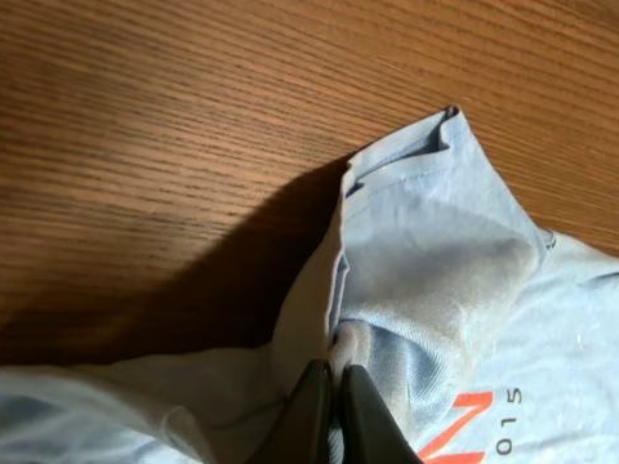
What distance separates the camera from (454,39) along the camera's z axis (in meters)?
0.195

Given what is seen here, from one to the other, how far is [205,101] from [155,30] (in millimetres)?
27

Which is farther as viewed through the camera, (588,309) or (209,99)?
(588,309)

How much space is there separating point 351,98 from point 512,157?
103 millimetres

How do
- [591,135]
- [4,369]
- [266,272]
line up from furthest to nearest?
[591,135]
[266,272]
[4,369]

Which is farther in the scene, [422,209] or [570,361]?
[570,361]

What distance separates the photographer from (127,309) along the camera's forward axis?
0.152 metres

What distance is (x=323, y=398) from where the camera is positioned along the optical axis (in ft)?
0.240

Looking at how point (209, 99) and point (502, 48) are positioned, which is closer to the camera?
point (209, 99)

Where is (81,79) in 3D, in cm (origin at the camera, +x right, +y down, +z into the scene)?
(-7.3, -4.9, 13.9)

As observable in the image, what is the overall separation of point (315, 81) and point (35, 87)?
0.313 ft

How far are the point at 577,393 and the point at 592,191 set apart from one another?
132 millimetres

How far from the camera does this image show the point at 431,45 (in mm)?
190

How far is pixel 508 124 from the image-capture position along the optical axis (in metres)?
0.216

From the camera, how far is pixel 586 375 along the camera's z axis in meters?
0.263

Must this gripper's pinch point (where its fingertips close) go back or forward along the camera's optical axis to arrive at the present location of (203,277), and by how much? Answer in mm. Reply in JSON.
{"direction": "forward", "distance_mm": 66}

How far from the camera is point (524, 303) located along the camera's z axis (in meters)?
0.227

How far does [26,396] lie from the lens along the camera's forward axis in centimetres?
13.7

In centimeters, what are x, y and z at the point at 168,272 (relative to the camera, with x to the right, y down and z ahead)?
(-5.1, 1.5, 15.6)

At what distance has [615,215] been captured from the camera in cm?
26.6

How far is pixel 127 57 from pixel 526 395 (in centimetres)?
26.4

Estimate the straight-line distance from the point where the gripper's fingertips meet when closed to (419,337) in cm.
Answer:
8.2

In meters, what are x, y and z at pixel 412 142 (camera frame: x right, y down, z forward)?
(0.047, -0.041, 0.190)

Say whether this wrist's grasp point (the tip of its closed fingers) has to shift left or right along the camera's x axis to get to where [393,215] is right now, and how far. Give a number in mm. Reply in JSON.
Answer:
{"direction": "right", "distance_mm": 33}

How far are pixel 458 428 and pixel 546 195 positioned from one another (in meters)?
0.141

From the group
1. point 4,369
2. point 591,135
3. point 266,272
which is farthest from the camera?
point 591,135

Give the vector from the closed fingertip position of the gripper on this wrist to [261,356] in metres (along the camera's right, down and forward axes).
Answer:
(-0.025, 0.015, 0.072)
